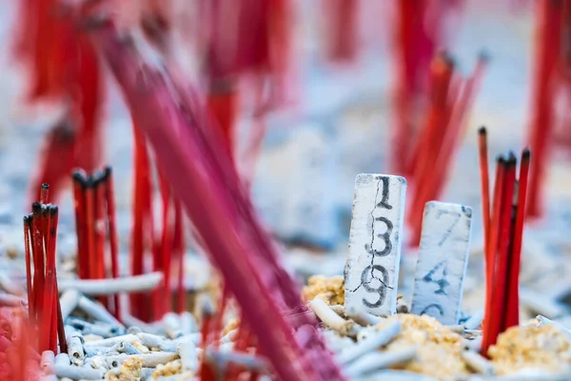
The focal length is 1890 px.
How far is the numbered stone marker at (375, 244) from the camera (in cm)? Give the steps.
Opposite edges: (380, 174), (368, 312)
True span parallel to the image plane ≈ 4.2 cm
Span in pixels = √((380 − 368)² + (312 − 174)²) = 139 px
Depth = focal length × true span / span in pixels = 1890 × 4.2 / 139 = 57.1 cm
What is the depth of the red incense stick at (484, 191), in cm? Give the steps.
Opposite edges: (482, 126), (487, 256)
True span parallel to the image plane ≈ 3.9 cm
Span in pixels = √((487 − 482)² + (256 − 126)²) = 130 px
Depth = focal length × true span / span in pixels = 1890 × 3.9 / 130 = 56.7 cm
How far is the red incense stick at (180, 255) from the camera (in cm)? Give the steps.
Opposite edges: (178, 199), (179, 313)
True span parallel to the image plane ≈ 4.2 cm
Span in pixels = √((179 − 178)² + (313 − 199)²) = 114 px
Depth = focal length × true span / span in pixels = 1890 × 4.2 / 114 = 69.6 cm
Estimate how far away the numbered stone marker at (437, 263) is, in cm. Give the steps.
Opposite edges: (453, 203), (437, 320)
True span parallel to the image plane ≈ 3.7 cm
Span in pixels = √((453 − 437)² + (320 − 203)²) = 118 px
Depth = focal length × true span / span in pixels = 1890 × 3.7 / 118 = 59.3 cm
